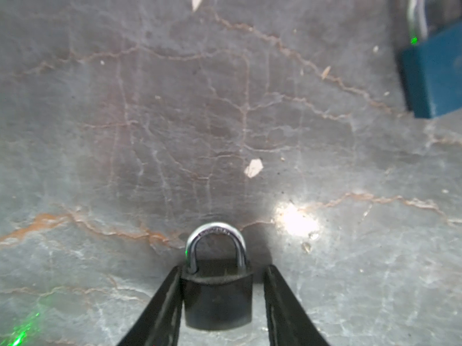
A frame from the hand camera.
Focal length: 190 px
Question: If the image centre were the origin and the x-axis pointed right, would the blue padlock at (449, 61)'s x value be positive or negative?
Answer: positive

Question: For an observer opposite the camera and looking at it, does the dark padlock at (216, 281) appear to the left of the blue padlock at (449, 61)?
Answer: no

